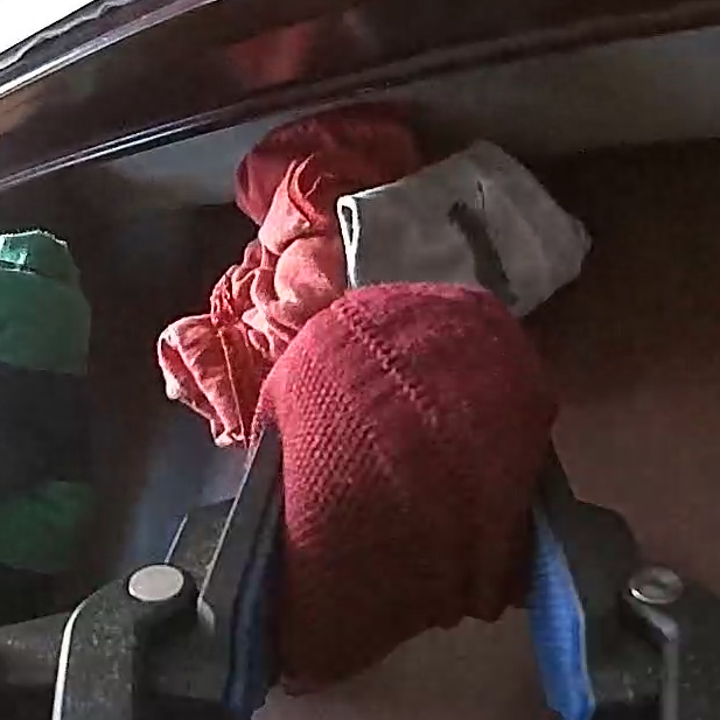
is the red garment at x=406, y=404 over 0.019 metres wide Yes
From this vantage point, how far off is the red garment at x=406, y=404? 0.093 metres
